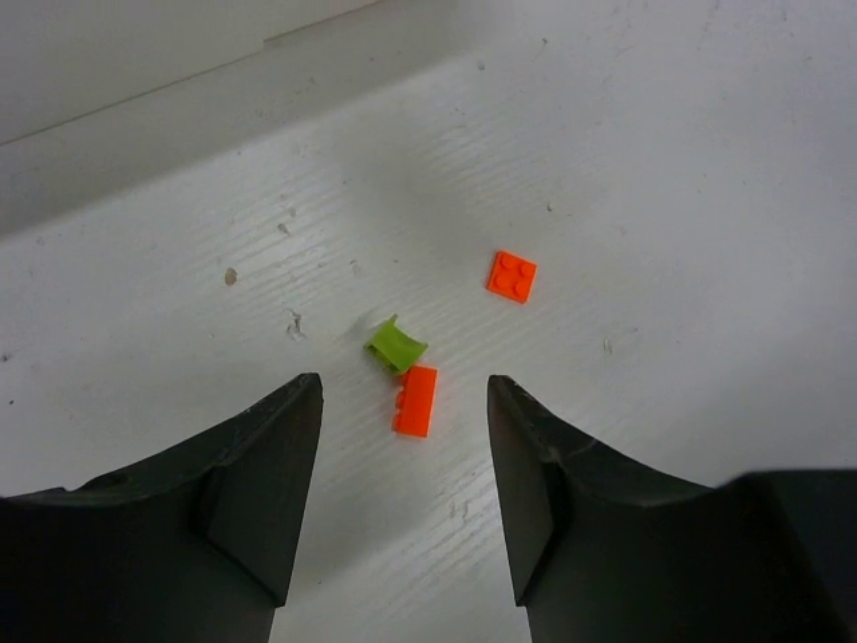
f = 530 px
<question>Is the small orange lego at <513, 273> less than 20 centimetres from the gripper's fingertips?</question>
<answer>yes</answer>
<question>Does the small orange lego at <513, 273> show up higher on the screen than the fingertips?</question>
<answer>yes</answer>
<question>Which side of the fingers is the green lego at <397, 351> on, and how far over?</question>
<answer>0.6 centimetres left</answer>
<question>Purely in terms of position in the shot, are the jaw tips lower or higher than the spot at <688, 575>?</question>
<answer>higher</answer>
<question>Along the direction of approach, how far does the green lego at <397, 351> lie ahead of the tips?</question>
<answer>2.4 centimetres</answer>
